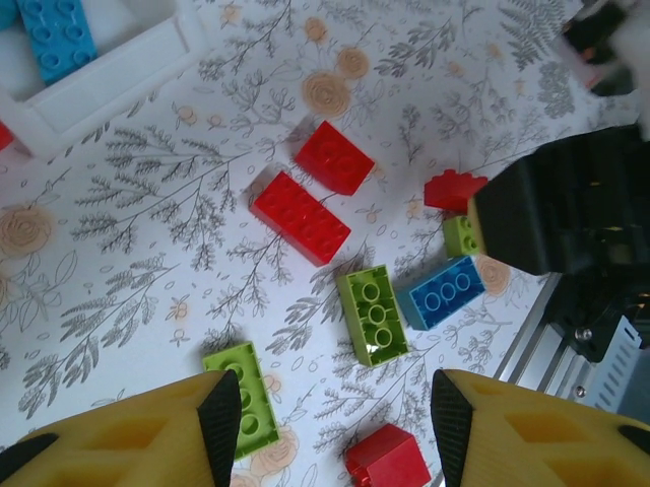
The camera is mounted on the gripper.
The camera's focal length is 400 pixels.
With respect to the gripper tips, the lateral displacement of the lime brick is 3 centimeters right.
